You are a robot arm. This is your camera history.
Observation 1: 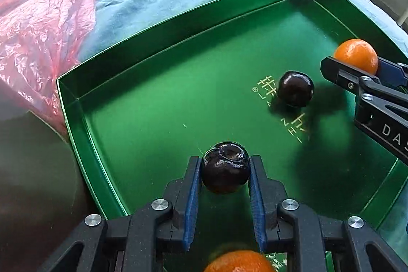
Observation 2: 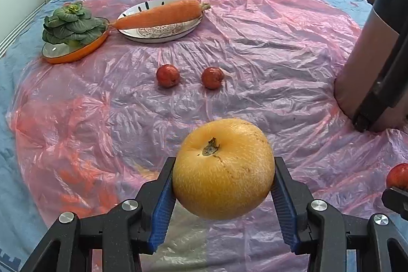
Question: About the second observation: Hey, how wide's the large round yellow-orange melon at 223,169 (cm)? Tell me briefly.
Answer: Something like 4.6 centimeters.

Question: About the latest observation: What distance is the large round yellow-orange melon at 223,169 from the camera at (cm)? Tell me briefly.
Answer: Close to 8.8 centimeters.

